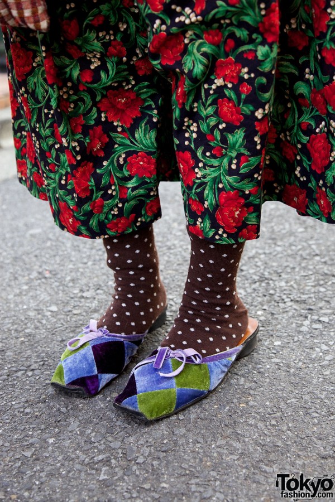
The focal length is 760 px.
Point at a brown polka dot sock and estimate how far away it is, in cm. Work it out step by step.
Position in the image: (209, 300)
Edge pixels: (202, 354), (218, 244)
Span in the image = √((218 − 202)² + (354 − 244)²) = 111 px
Actual span ≈ 15.9 cm
Depth = focal length × actual span ÷ span in the image = 760 × 15.9 ÷ 111 = 108.9 cm
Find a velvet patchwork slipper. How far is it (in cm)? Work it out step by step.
Position in the image: (178, 378)
Edge pixels: (115, 407), (256, 340)
Span in the image = √((256 − 115)² + (407 − 340)²) = 156 px
Actual span ≈ 21.5 cm
Depth = focal length × actual span ÷ span in the image = 760 × 21.5 ÷ 156 = 104.7 cm
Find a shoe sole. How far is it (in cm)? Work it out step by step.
Position in the image: (240, 356)
Edge pixels: (140, 419), (257, 341)
Span in the image = √((257 − 140)² + (419 − 341)²) = 141 px
Actual span ≈ 21.0 cm
Depth = focal length × actual span ÷ span in the image = 760 × 21.0 ÷ 141 = 113.2 cm
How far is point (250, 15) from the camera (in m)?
0.877
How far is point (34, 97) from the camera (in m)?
1.022
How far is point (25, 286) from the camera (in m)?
1.433
